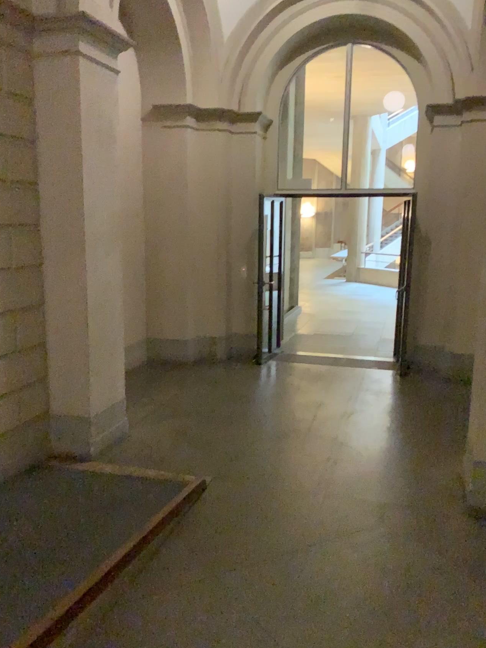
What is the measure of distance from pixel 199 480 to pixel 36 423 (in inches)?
51.1

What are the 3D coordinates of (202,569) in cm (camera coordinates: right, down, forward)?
(-21, 126, 314)

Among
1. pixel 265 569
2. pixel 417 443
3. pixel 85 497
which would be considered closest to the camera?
pixel 265 569

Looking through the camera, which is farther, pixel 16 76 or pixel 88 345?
pixel 88 345

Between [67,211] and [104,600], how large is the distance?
2.62 meters

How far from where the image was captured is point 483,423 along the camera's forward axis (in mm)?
3760

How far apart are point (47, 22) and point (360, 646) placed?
4.12 metres

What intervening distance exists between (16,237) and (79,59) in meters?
1.28

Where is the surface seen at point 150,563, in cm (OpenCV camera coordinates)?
(-48, 124, 316)

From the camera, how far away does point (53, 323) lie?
176 inches

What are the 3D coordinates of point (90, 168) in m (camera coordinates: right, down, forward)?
(-1.07, -1.09, 4.28)

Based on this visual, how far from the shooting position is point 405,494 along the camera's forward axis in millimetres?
4009

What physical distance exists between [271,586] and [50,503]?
1.47m

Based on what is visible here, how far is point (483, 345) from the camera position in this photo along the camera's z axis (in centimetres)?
379

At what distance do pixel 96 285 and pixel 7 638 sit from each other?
8.44 feet

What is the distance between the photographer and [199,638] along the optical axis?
2640 millimetres

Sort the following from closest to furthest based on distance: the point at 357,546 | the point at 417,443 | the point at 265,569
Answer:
the point at 265,569 → the point at 357,546 → the point at 417,443

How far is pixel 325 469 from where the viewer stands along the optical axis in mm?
4426

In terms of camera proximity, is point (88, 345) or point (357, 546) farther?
point (88, 345)

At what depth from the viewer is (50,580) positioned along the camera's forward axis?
2.77 metres

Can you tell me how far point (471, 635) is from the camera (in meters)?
2.67

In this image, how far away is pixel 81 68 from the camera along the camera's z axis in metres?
4.16

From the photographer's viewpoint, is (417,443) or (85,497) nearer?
(85,497)
